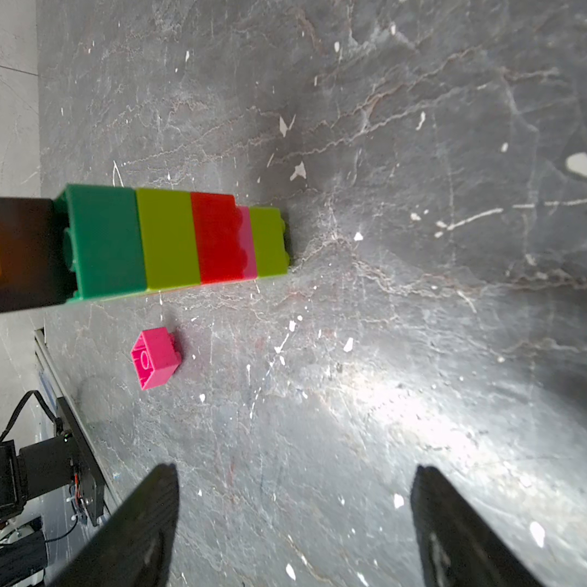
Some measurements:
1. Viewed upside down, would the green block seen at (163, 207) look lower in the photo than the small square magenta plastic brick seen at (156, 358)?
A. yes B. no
A. yes
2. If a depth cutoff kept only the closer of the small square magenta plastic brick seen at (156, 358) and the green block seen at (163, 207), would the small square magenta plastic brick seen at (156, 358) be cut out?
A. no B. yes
B. yes
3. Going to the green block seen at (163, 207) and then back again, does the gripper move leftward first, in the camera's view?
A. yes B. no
A. yes
